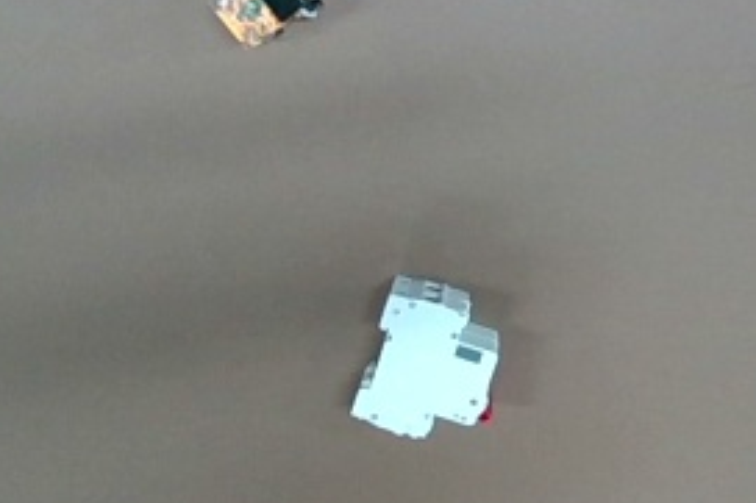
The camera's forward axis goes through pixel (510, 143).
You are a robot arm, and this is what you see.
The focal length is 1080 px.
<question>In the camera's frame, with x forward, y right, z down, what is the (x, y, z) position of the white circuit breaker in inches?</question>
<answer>(22.6, -1.6, 4.8)</answer>
